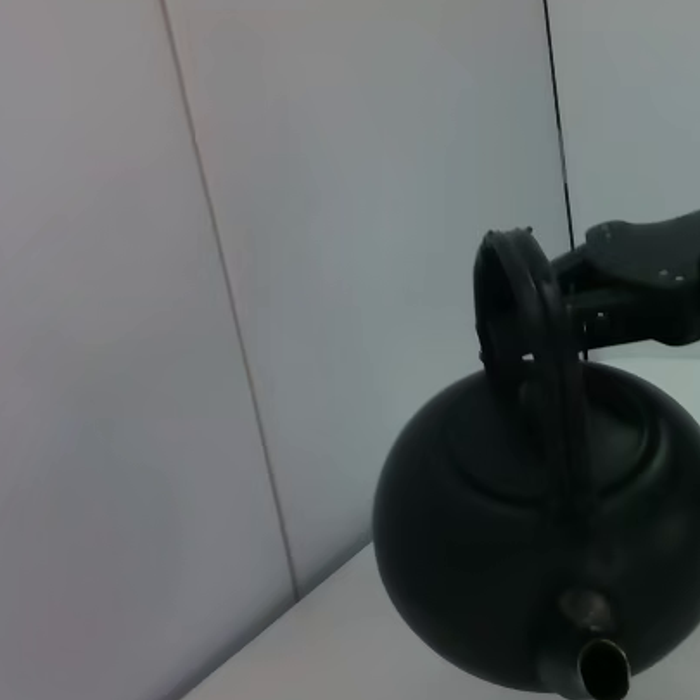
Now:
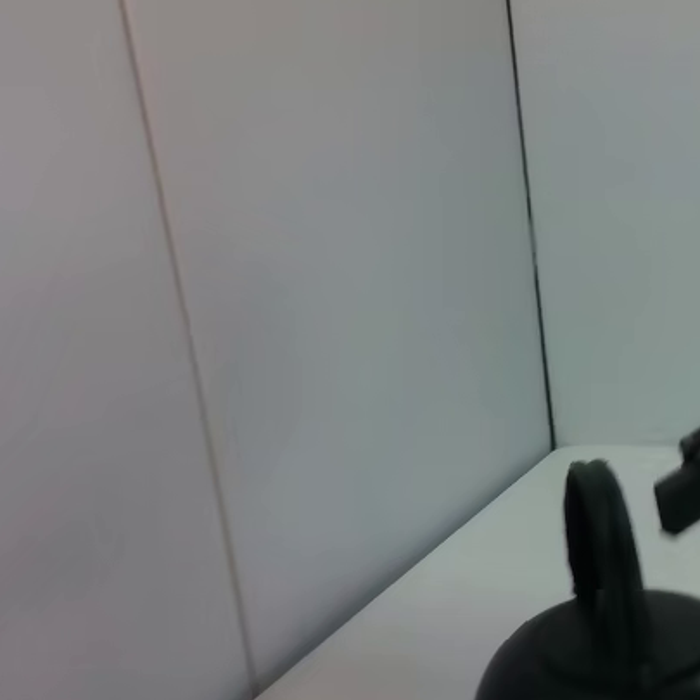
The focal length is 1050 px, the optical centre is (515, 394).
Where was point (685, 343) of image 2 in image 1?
out of view
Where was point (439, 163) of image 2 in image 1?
[463, 70]
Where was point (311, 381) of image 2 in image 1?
[341, 293]
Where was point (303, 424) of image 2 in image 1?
[334, 336]
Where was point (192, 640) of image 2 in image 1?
[233, 546]
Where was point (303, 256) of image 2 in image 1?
[328, 166]
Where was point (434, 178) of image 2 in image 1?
[459, 87]
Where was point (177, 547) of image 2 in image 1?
[214, 455]
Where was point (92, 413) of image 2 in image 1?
[125, 322]
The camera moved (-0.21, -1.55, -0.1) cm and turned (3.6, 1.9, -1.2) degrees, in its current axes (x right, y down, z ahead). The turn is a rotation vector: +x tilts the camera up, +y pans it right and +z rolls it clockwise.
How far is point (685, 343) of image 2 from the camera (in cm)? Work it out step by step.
Match in image 1: out of view, so can't triangulate
Estimated depth ~ 85.9 cm
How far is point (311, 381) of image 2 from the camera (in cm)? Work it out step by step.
Match in image 1: (341, 293)
Lens distortion: small
With the camera's turn undone = (341, 293) rotated by (-3.6, -1.9, 1.2) degrees = (307, 355)
Shift in y = 355 - 381 = -26 px
Pixels from centre = 355 - 394 = -39 px
Depth = (focal length * move down - pixels from centre * move ahead) / shift = (1050 * (-1.55) - (-39) * (-0.1)) / (-26) = (-1627.5 - 3.9) / (-26) = -1631.4 / (-26) = 62.7 cm
